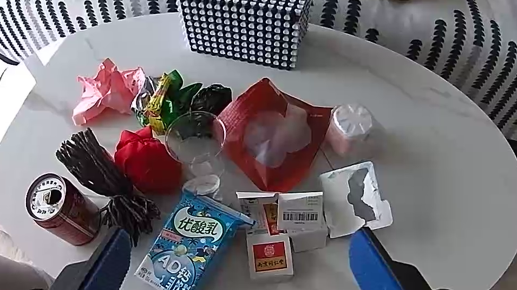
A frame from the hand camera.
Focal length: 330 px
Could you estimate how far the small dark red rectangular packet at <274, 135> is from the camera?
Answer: 15.5 inches
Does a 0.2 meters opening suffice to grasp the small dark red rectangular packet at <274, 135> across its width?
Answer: Yes
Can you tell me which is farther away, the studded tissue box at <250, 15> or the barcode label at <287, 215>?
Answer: The studded tissue box
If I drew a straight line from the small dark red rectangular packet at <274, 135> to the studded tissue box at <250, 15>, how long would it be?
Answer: 7.1 inches
